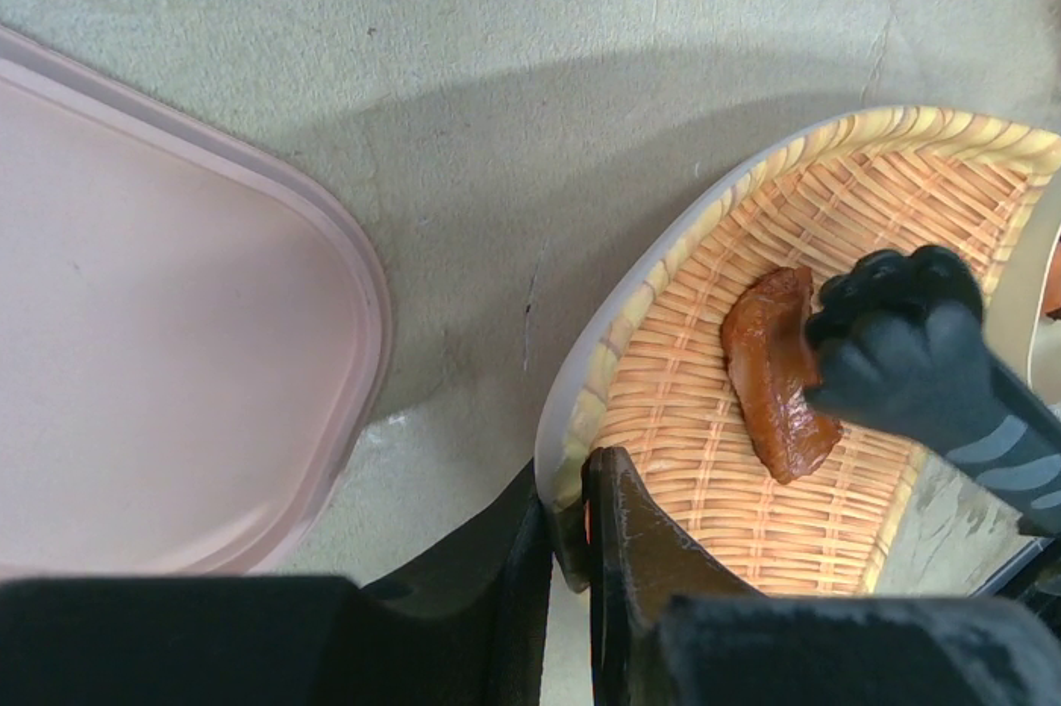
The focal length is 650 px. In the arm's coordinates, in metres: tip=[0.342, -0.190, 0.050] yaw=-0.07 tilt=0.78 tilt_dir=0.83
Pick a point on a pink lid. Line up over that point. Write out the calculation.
Pink lid: at (176, 297)
Spot straight below the gripper: (513, 405)
Error right in the picture: about -0.074 m
Error up in the picture: about 0.038 m
Picture right, in the arm's axes = (cos(yaw), sin(yaw)) = (cos(-0.07), sin(-0.07)) = (0.998, -0.070)
Picture up, in the arm's axes = (-sin(yaw), cos(yaw)) = (0.070, 0.998)
Move = error right * picture right + error up * picture up = -0.074 * (0.998, -0.070) + 0.038 * (0.070, 0.998) = (-0.071, 0.043) m
Target = tip + move = (0.342, -0.190) + (-0.071, 0.043) = (0.271, -0.147) m
Distance to move = sqrt((-0.071)^2 + 0.043^2) = 0.083 m
Lined up before the move (within 0.02 m)? 0.083 >= 0.02, so no
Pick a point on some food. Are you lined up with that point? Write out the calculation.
Food: at (761, 332)
Spot straight below the gripper: (513, 405)
Error right in the picture: about 0.068 m
Error up in the picture: about 0.018 m
Picture right, in the arm's axes = (cos(yaw), sin(yaw)) = (cos(-0.07), sin(-0.07)) = (0.998, -0.070)
Picture up, in the arm's axes = (-sin(yaw), cos(yaw)) = (0.070, 0.998)
Move = error right * picture right + error up * picture up = 0.068 * (0.998, -0.070) + 0.018 * (0.070, 0.998) = (0.069, 0.013) m
Target = tip + move = (0.342, -0.190) + (0.069, 0.013) = (0.411, -0.177) m
Distance to move = sqrt(0.069^2 + 0.013^2) = 0.070 m
Lined up (within 0.02 m)? 0.070 >= 0.02, so no
